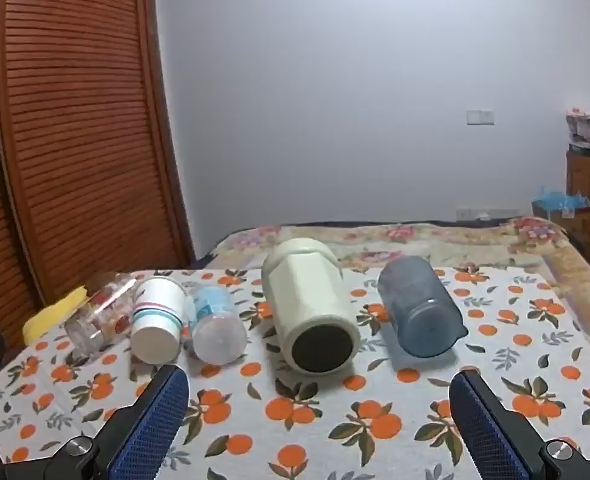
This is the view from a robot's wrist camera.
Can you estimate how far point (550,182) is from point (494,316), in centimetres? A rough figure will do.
Just about 216cm.
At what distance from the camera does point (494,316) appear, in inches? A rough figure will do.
14in from the camera.
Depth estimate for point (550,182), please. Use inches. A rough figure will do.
Somewhere near 77in.
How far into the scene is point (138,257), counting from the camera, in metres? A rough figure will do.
It's 1.24m away.
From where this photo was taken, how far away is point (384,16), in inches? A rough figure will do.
Roughly 74in from the viewpoint.
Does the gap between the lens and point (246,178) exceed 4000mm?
No
